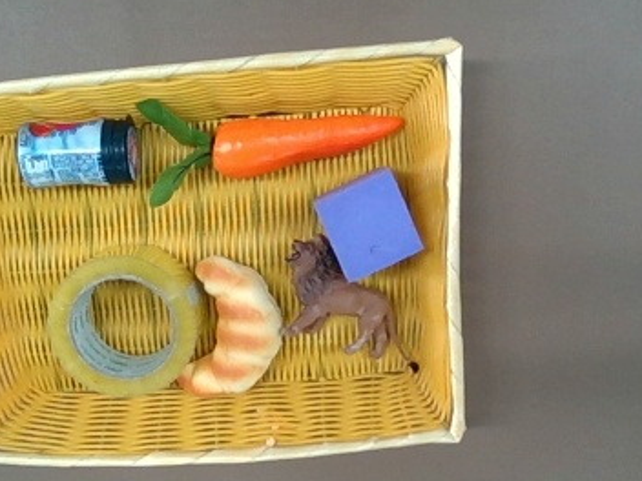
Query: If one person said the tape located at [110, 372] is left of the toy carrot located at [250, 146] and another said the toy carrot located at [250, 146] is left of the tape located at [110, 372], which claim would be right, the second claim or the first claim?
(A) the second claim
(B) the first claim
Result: B
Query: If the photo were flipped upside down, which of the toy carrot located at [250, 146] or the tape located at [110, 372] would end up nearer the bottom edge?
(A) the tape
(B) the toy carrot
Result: B
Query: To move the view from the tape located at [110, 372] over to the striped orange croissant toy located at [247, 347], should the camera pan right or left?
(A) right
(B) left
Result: A
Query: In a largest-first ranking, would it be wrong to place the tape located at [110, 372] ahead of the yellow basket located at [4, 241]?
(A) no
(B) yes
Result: B
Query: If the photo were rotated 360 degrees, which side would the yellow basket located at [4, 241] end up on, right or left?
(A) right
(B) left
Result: B
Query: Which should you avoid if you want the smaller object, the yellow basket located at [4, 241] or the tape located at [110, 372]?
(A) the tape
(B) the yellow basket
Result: B
